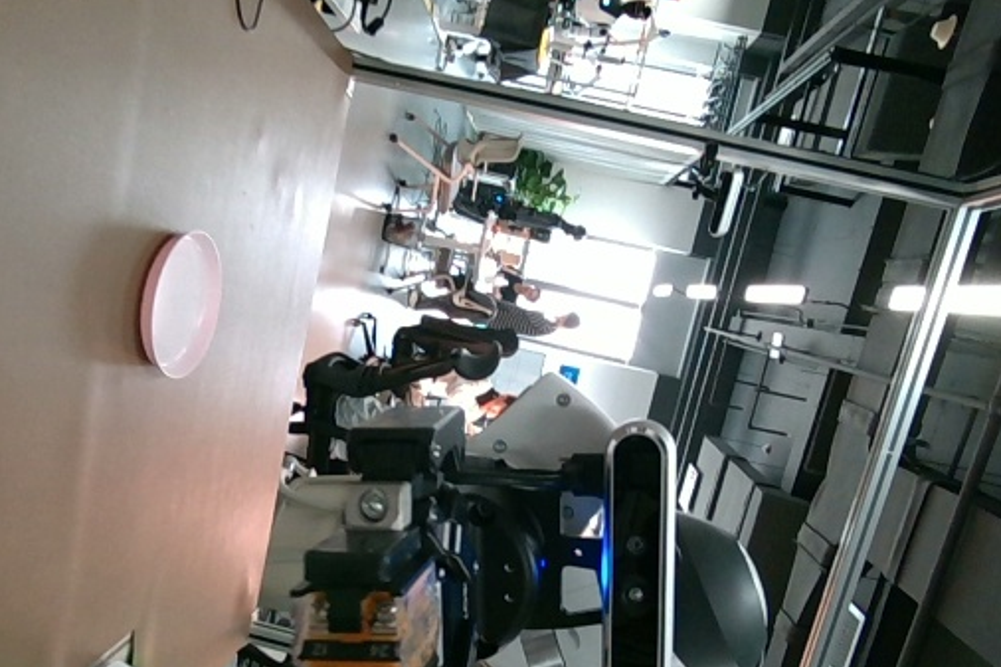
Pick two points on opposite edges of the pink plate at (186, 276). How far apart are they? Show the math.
True size ≈ 18.0 cm
Edges: (169, 374), (192, 232)
Size in the image = sqrt((192 - 169)^2 + (374 - 232)^2) = 144 px
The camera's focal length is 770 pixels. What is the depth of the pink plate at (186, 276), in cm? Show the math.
Depth = focal length * true size / size in the image = 770 * 18.0 / 144 = 96.2 cm
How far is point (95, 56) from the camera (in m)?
0.688
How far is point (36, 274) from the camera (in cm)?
67.7
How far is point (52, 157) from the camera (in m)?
0.661
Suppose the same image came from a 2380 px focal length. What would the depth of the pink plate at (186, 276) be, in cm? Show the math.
Depth = focal length * true size / size in the image = 2380 * 18.0 / 144 = 297.5 cm
